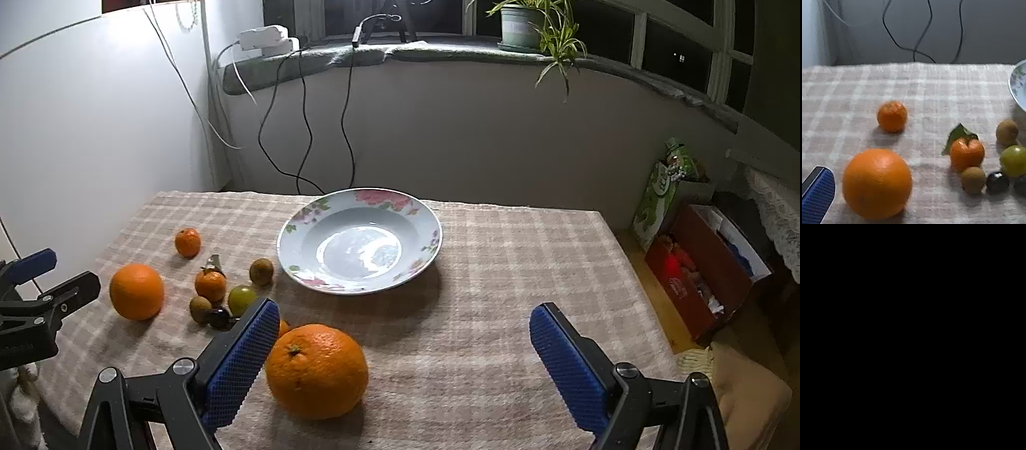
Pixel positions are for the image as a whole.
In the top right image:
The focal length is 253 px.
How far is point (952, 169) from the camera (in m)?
0.27
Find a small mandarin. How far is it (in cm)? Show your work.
Position in the image: (893, 115)
Edges: (892, 101), (892, 134)
Span in the image = 134 - 101 = 33 px
Physical span ≈ 4.2 cm
Distance from the camera = focal length × physical span / span in the image = 253 × 4.2 / 33 = 32.2 cm
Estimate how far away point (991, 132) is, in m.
0.32
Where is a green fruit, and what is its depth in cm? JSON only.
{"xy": [1015, 160], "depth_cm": 24.9}
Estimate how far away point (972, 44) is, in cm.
73.1
